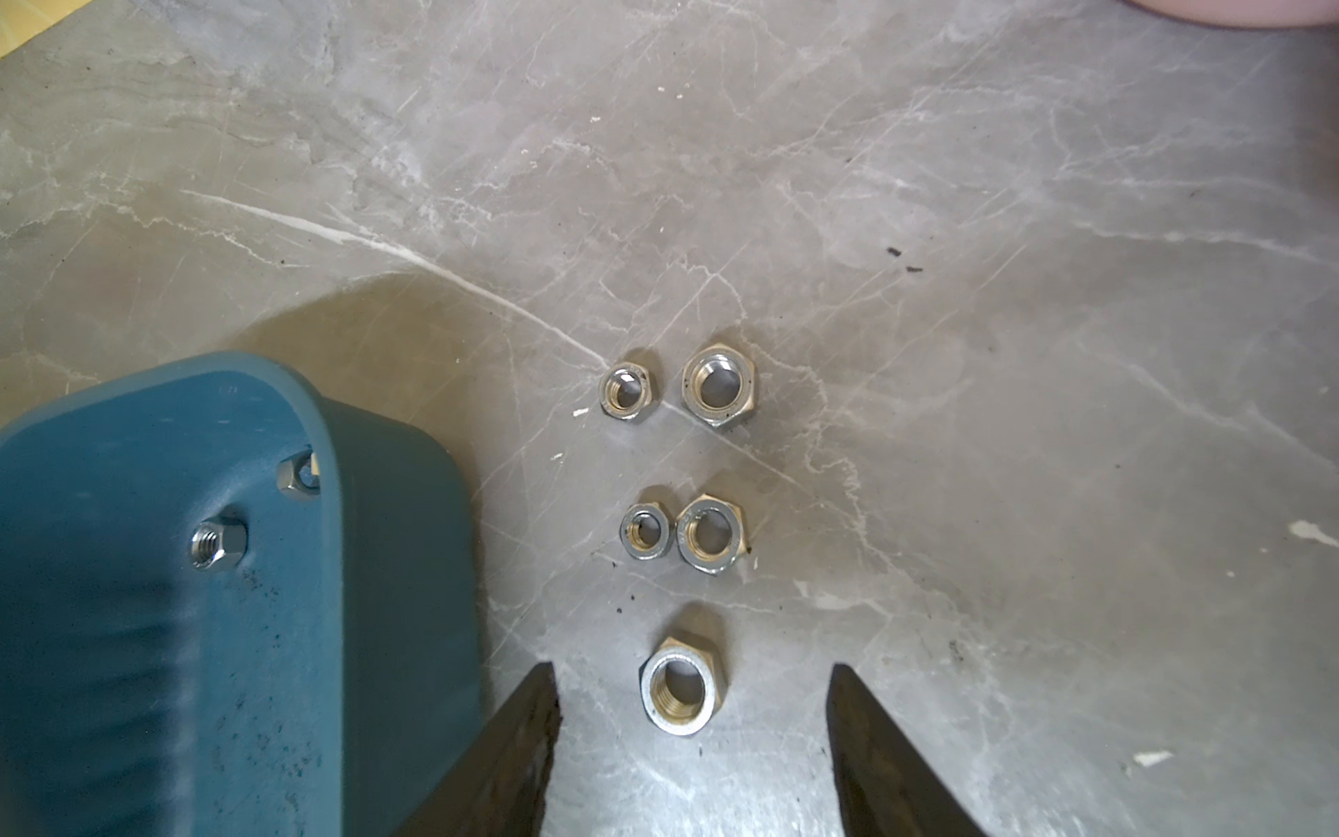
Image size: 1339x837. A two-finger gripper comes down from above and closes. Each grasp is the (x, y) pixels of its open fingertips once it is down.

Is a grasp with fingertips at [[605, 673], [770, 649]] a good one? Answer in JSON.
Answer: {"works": true}

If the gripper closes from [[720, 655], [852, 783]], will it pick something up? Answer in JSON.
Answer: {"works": false, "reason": "finger_hits_object"}

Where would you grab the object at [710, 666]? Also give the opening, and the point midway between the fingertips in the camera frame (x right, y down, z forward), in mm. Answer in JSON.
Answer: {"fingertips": [[630, 621], [748, 735]], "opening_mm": 48, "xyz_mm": [1, 75, 149]}

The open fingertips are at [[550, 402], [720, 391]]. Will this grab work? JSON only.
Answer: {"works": false, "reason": "blocked"}

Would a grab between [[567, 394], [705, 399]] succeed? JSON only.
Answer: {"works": false, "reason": "blocked"}

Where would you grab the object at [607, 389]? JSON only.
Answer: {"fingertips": [[619, 325], [647, 473]]}

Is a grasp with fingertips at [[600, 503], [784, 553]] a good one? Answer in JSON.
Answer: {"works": true}

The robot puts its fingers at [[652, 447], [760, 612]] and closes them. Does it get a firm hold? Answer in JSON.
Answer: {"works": true}

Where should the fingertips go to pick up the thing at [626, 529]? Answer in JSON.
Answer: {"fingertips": [[606, 497], [776, 564]]}

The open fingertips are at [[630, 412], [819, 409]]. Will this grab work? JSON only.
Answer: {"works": false, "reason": "blocked"}

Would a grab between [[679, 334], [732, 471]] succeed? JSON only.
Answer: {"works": true}

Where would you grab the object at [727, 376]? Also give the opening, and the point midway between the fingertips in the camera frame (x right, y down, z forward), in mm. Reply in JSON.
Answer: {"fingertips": [[666, 431], [778, 349]], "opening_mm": 46, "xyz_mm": [13, -10, 161]}

